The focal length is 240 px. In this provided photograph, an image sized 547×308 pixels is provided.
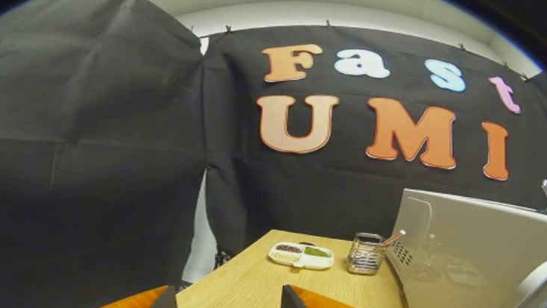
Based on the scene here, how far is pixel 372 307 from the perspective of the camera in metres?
0.34

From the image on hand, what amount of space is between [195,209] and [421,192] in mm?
906

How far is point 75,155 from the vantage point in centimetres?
45.5

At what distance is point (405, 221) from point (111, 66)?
100.2 cm

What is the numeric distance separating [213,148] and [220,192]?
9.03 inches

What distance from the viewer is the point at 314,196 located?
0.93 meters

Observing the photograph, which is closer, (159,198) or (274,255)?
(274,255)

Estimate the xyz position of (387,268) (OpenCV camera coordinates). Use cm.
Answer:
(34.4, 33.7, 55.1)

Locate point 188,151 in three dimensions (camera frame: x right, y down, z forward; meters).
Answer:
(-0.345, -0.021, 0.929)

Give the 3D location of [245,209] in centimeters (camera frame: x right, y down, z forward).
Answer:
(-12.8, 29.5, 107.7)

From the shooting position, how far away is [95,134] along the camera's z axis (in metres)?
0.53

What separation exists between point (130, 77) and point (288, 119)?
631 mm

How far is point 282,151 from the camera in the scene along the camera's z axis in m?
0.98

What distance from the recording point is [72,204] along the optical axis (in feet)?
1.42

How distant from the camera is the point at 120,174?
59.0 centimetres

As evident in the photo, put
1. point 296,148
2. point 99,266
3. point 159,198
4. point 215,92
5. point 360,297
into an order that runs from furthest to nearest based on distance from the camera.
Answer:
1. point 215,92
2. point 296,148
3. point 159,198
4. point 99,266
5. point 360,297

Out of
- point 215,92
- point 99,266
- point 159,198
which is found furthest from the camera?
point 215,92

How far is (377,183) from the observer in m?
0.86

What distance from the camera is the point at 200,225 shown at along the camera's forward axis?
1067mm

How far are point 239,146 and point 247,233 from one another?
470 millimetres

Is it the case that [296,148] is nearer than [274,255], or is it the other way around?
[274,255]

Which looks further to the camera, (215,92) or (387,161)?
(215,92)

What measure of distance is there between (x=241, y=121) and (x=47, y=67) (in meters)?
0.84
